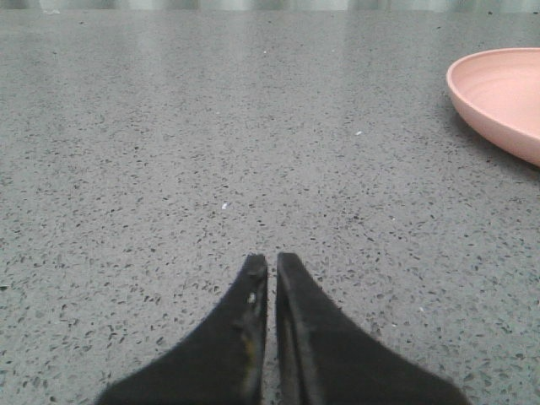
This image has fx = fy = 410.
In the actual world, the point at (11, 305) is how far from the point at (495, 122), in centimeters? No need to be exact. Close to 25 cm.
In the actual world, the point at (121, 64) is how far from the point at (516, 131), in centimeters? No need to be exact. Close to 35 cm.
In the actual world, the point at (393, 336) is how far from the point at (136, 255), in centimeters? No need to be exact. Close to 11 cm.
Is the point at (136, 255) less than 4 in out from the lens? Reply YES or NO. NO
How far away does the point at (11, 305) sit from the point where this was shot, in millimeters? About 167 mm from the camera.
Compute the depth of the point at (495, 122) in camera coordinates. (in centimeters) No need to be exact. It's about 23 cm away.
